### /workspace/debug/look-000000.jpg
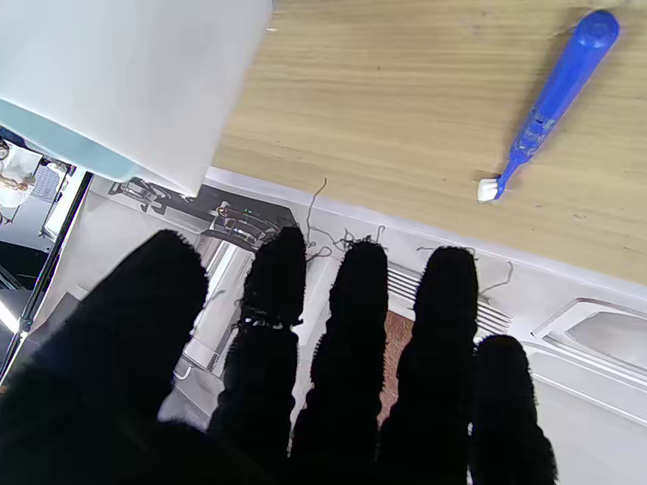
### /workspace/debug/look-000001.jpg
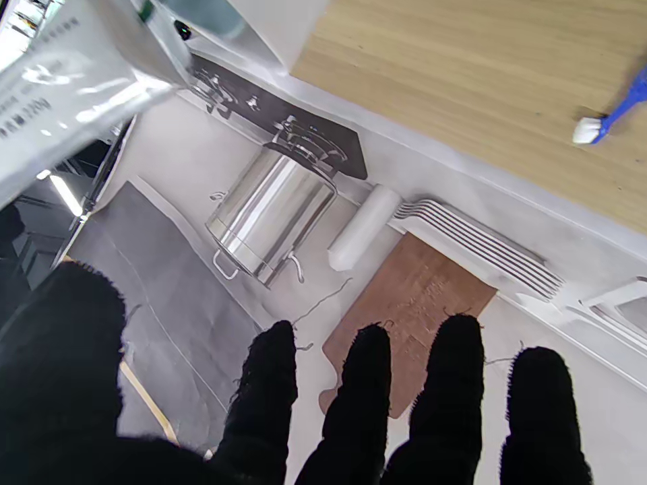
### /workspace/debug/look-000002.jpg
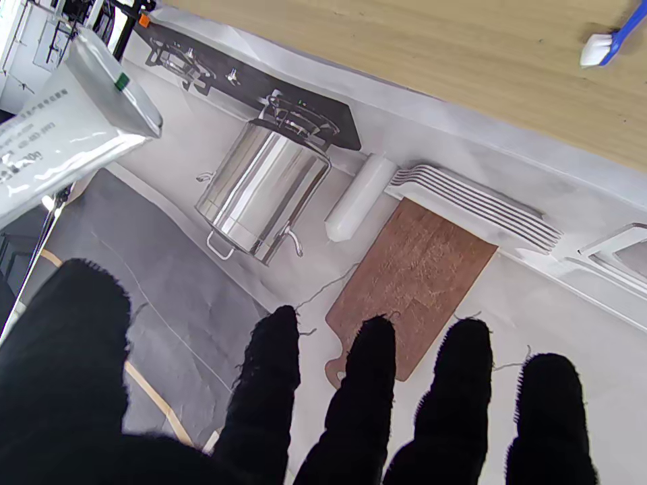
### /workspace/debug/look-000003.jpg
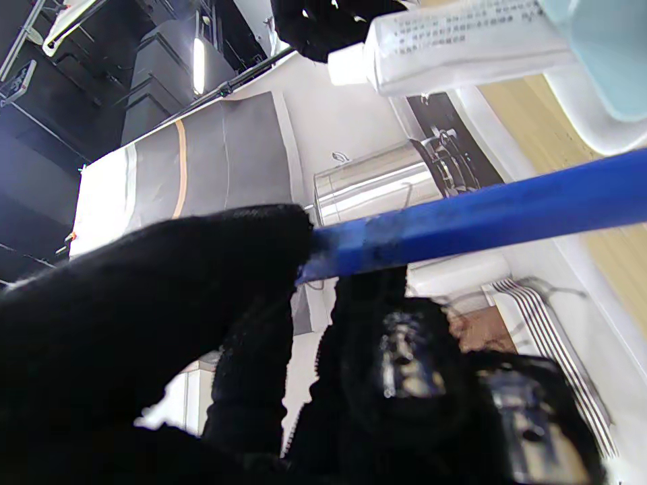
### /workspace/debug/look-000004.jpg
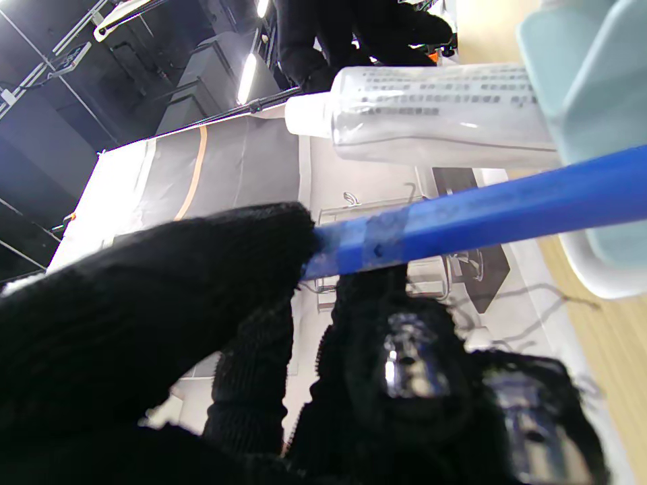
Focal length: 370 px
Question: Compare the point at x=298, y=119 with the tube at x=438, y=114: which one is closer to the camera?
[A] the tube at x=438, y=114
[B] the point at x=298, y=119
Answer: [A] the tube at x=438, y=114

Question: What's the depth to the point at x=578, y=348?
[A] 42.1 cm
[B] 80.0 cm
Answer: [A] 42.1 cm

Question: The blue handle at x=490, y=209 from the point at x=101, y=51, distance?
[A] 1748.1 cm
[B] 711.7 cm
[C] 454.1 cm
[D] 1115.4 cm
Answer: [C] 454.1 cm

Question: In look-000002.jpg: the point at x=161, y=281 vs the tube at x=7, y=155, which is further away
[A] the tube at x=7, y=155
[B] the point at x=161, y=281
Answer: [B] the point at x=161, y=281

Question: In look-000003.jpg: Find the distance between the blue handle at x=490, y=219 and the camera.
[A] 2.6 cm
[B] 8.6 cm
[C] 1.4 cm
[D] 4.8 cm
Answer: [B] 8.6 cm

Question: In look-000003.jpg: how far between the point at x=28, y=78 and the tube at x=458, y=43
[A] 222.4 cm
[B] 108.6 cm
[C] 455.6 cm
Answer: [C] 455.6 cm

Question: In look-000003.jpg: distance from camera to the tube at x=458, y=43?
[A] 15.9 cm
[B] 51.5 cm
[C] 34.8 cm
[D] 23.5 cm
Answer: [A] 15.9 cm

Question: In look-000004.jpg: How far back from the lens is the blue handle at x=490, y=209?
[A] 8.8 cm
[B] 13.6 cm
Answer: [A] 8.8 cm

